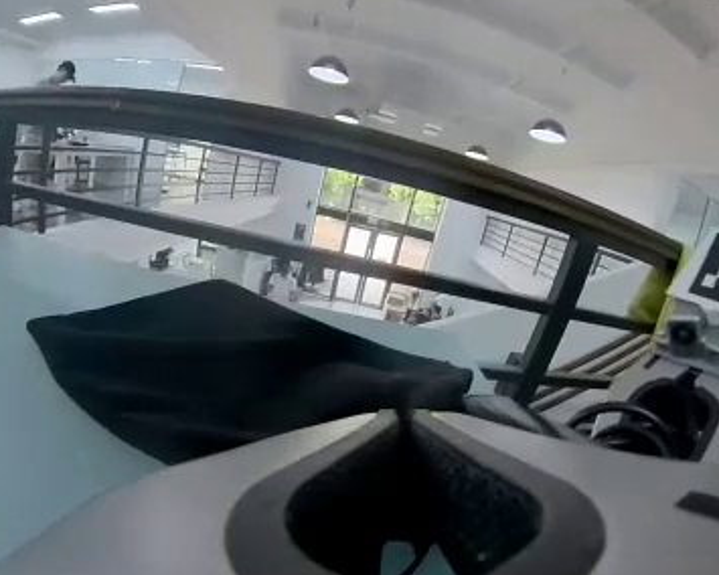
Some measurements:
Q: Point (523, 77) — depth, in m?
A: 3.581 m or so.
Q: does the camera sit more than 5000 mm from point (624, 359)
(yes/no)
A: No
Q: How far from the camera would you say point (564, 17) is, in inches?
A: Looks like 88.7 in.
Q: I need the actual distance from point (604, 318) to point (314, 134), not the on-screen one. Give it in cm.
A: Best guess: 73.9 cm.
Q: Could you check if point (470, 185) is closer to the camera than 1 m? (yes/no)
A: Yes
